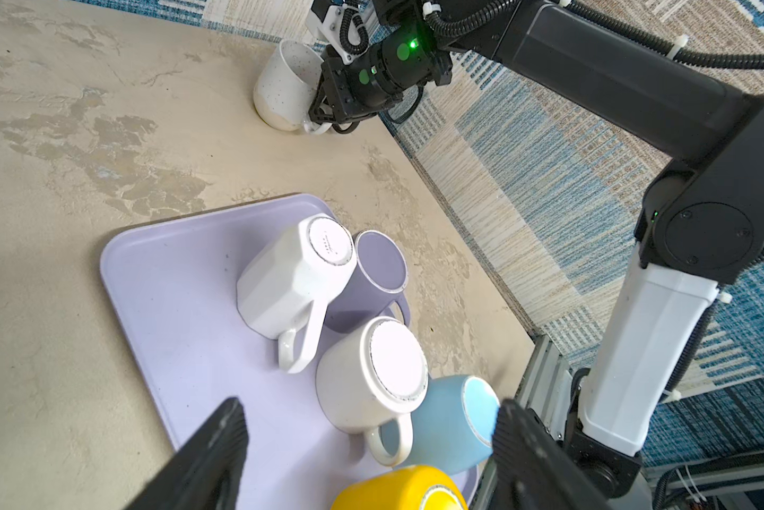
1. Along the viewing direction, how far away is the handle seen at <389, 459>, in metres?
0.320 metres
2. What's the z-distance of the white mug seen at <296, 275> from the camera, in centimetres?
29.7 centimetres
